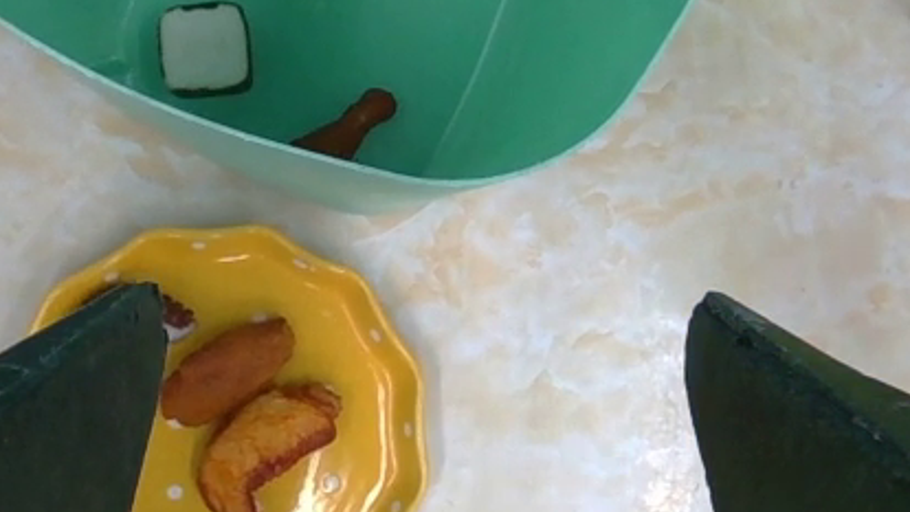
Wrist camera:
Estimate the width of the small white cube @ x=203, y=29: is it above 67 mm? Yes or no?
No
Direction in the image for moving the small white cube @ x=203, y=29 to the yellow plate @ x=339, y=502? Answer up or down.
down
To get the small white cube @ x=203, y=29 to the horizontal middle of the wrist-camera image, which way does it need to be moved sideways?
right
